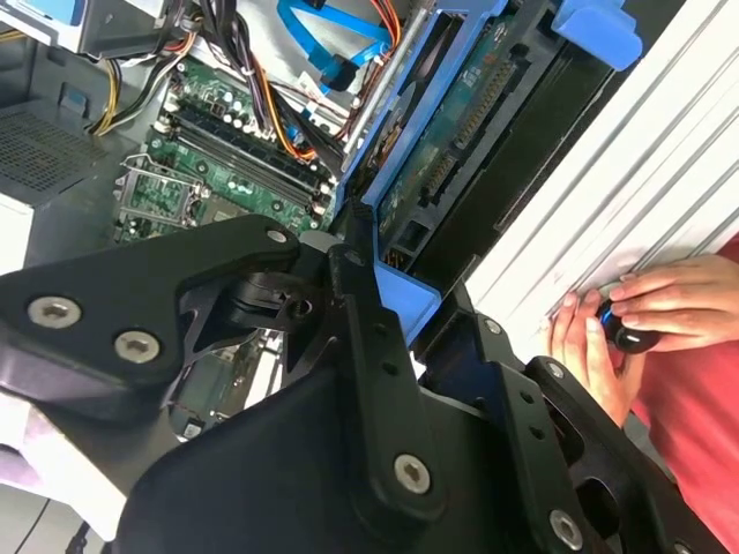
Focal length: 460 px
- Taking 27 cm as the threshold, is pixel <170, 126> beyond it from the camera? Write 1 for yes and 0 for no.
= 1
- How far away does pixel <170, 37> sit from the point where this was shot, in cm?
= 32.8
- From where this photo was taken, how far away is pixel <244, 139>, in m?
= 0.392
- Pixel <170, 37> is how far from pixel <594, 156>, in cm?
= 36.8
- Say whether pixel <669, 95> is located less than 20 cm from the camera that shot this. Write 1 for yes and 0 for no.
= 0
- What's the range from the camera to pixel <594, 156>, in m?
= 0.419
